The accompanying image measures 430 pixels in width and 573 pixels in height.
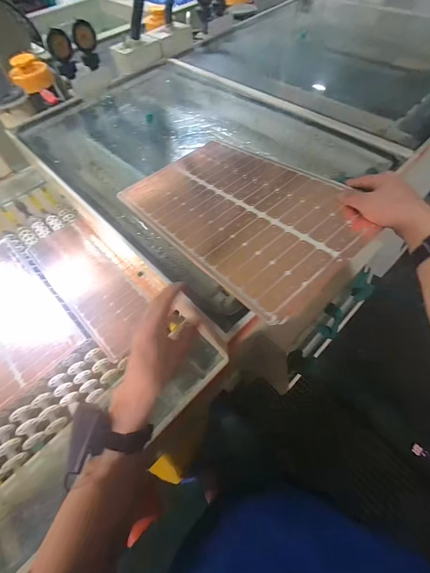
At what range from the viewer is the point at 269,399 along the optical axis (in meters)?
1.32

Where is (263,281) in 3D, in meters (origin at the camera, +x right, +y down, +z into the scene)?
(0.072, -0.007, 0.375)

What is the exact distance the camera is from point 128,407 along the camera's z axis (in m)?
0.32

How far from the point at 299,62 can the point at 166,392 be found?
1704 millimetres

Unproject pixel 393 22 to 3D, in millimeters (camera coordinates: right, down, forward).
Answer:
(811, -1201, 1146)

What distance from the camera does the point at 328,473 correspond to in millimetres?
1209

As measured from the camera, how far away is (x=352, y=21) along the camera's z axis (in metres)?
1.25

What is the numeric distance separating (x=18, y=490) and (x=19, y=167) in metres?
0.92

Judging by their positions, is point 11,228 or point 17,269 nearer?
point 17,269

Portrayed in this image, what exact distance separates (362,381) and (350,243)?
1.25 m

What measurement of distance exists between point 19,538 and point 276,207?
698mm

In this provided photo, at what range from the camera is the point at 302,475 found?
1.22 meters

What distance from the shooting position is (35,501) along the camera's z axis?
16.41 inches

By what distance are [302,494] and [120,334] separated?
3.999 feet

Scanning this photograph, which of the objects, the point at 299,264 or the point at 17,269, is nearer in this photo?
the point at 299,264

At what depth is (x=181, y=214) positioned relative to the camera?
20.28 inches

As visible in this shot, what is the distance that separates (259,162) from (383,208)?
0.947 ft

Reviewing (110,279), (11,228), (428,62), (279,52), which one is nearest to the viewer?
(110,279)

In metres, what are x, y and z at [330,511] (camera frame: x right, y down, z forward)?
(0.512, 0.995, 1.112)

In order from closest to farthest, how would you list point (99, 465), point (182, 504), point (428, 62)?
point (99, 465), point (182, 504), point (428, 62)

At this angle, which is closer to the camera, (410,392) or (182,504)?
(182,504)

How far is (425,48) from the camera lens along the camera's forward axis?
3.611ft

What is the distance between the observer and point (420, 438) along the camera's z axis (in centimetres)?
107.2
